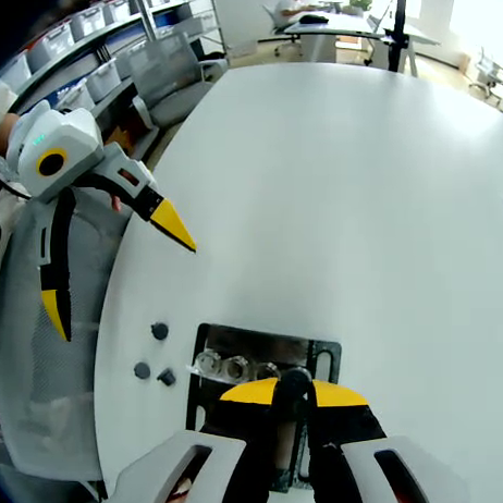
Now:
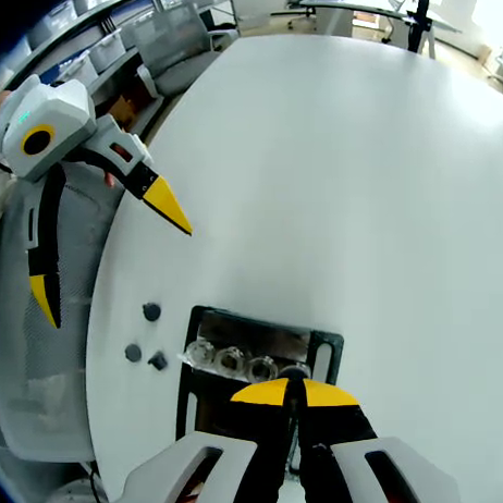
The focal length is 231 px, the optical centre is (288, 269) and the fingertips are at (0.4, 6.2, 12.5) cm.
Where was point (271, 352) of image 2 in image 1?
[274, 358]
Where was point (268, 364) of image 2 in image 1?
[271, 369]
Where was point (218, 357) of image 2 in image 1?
[224, 366]
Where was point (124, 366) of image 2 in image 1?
[133, 384]
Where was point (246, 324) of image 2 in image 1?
[249, 335]
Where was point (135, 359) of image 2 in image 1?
[144, 376]
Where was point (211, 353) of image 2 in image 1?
[218, 363]
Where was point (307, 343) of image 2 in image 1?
[306, 348]
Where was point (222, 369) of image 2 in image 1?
[229, 377]
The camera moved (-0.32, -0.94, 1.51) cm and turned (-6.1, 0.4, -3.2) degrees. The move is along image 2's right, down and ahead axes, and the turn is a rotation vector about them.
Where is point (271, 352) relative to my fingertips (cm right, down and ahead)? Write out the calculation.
Same point in image 1: (274, 358)
Lens distortion: small
With the camera's turn undone = (274, 358) rotated by (6.1, -0.4, 3.2) degrees = (269, 330)
Parallax in y = 330 - 352 = -22 px
Pixels from centre = 330 - 269 = 61 px
Depth = (focal length * move down - pixels from centre * move ahead) / parallax = (231 * (-0.94) - 61 * 1.51) / (-22) = (-217.14 - 92.11) / (-22) = -309.25 / (-22) = 14.1 cm
Right of the camera: about -1.1 cm
Down from the camera: about 5.2 cm
Offset = (right, down, depth) - fingertips = (-1.1, 5.2, 14.1) - (0.4, 6.2, 12.5) = (-1.5, -1.0, 1.6) cm
Between the fingers? maybe
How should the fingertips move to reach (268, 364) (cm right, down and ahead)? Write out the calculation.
Same point in image 1: (271, 369)
Lens distortion: small
With the camera's turn undone = (271, 369) rotated by (6.1, -0.4, 3.2) degrees = (265, 340)
Parallax in y = 340 - 364 = -24 px
Pixels from centre = 340 - 269 = 71 px
Depth = (focal length * move down - pixels from centre * move ahead) / parallax = (231 * (-0.94) - 71 * 1.51) / (-24) = (-217.14 - 107.21) / (-24) = -324.35 / (-24) = 13.5 cm
Right of the camera: about -1.3 cm
Down from the camera: about 5.9 cm
Offset = (right, down, depth) - fingertips = (-1.3, 5.9, 13.5) - (0.4, 6.2, 12.5) = (-1.7, -0.3, 1.0) cm
Between the fingers? maybe
